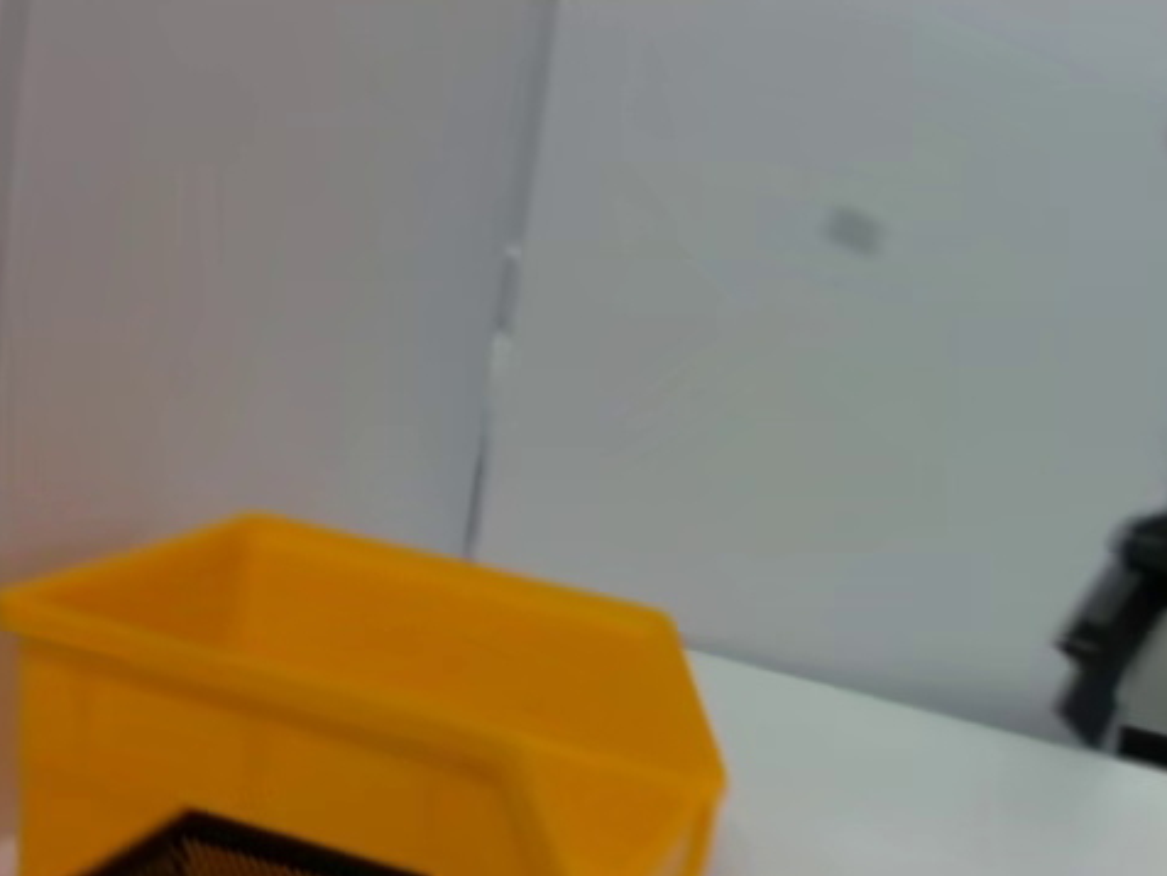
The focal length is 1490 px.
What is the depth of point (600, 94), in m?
0.858
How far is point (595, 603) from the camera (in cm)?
56.8
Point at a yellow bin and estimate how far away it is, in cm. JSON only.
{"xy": [488, 730], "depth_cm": 43.6}
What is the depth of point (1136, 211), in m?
0.813
